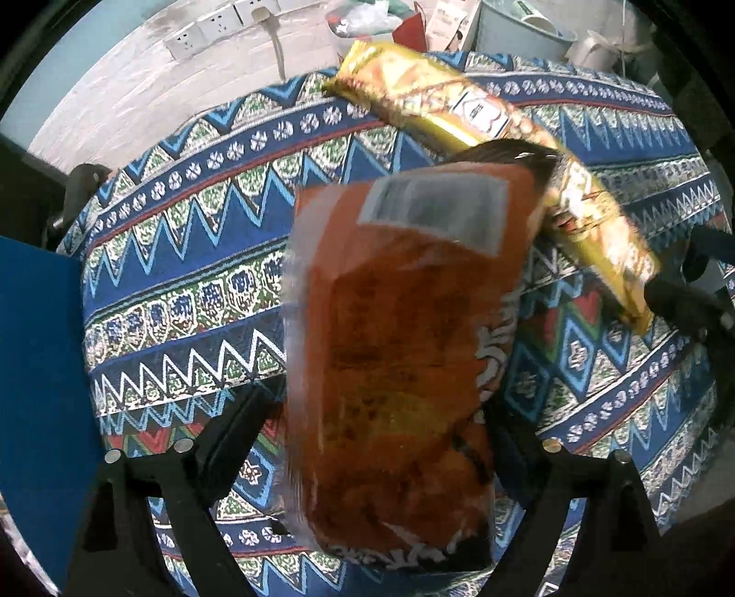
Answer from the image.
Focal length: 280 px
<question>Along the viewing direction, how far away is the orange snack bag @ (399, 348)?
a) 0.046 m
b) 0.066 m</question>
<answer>b) 0.066 m</answer>
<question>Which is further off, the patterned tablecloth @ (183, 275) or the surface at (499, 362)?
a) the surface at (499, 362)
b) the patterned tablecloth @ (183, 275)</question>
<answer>b) the patterned tablecloth @ (183, 275)</answer>
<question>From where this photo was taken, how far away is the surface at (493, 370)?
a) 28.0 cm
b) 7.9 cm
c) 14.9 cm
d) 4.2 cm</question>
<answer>b) 7.9 cm</answer>
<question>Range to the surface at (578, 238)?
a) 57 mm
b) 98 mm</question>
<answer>b) 98 mm</answer>
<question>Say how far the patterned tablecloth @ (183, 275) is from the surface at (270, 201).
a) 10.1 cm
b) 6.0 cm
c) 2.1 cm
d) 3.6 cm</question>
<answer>b) 6.0 cm</answer>
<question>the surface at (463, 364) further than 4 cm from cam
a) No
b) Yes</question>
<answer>b) Yes</answer>
